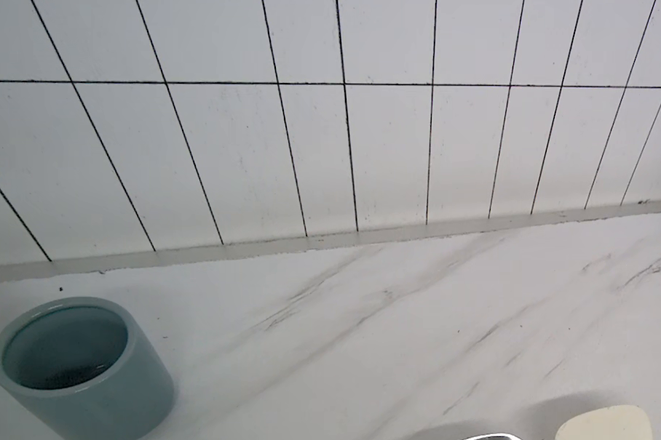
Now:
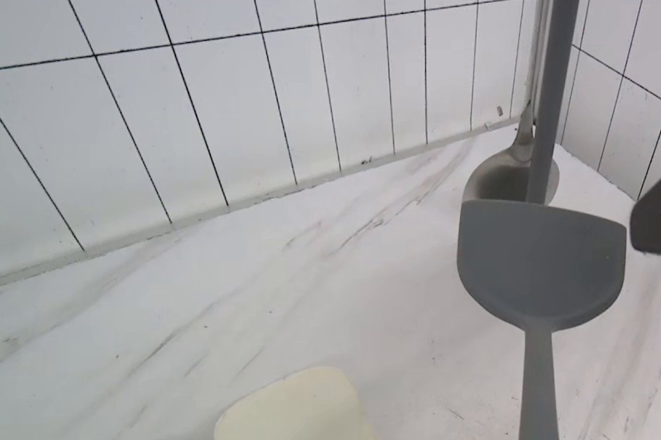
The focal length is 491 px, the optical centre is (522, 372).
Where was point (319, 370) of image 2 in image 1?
[632, 409]
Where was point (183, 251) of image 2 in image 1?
[507, 252]
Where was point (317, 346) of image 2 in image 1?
[605, 374]
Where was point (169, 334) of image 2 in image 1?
[495, 325]
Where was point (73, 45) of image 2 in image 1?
[501, 75]
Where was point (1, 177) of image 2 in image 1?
[407, 160]
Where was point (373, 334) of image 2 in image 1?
[649, 379]
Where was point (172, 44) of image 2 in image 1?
[561, 86]
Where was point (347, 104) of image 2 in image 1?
[652, 153]
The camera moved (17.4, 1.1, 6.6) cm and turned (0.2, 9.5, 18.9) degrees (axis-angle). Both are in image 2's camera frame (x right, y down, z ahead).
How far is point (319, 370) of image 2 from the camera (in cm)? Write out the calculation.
In image 1: (632, 409)
Lens distortion: small
Corrected for the turn = (632, 409) rotated by (-0.2, -9.5, -18.9) degrees = (556, 386)
Parallax in x = 556 - 319 = 237 px
Pixels from centre = 556 - 522 = 34 px
Depth = (focal length * move right - pixels from centre * move ahead) / parallax = (491 * 17.4 - 34 * 6.6) / 237 = (8543.4 - 224.4) / 237 = 8319 / 237 = 35.1 cm
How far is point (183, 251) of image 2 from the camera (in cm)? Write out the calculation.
In image 1: (507, 252)
Lens distortion: small, but non-square pixels can throw off triangulation
Depth by eye: about 45.4 cm
